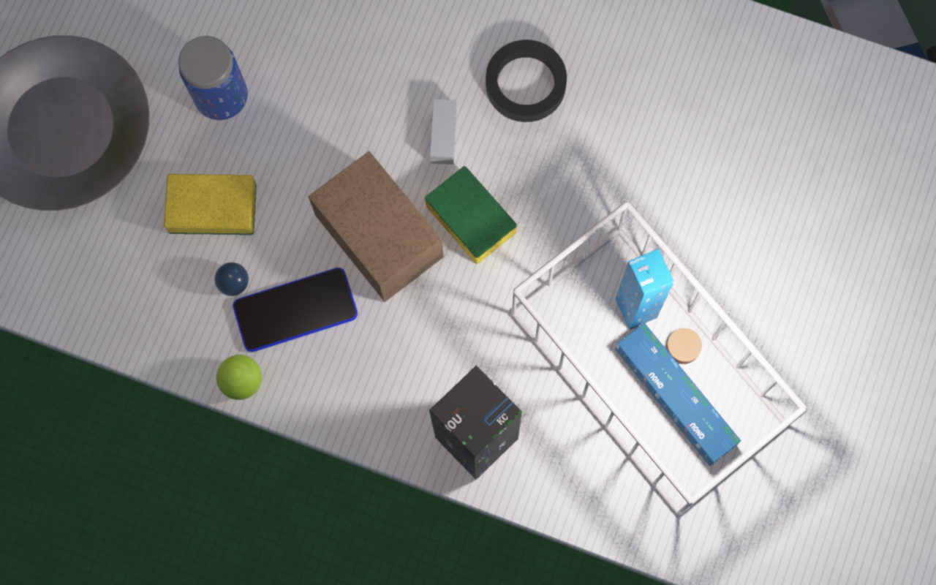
The plate at (68, 122) and the phone at (295, 309) sit about 1.3ft from each other.
The image puts the surface at (363, 505) at a depth of 8.3ft.
Seen from the camera, the phone at (295, 309) lies at a depth of 6.3ft.
From the viewpoint of this photo, the surface at (725, 245) is 6.4ft away.
In the real scene, the box at (644, 289) and the cap at (684, 345) are separated by 0.6ft, point to point.
The plate at (68, 122) is at a depth of 6.6ft.
The scene depth at the box at (644, 289) is 5.7ft.
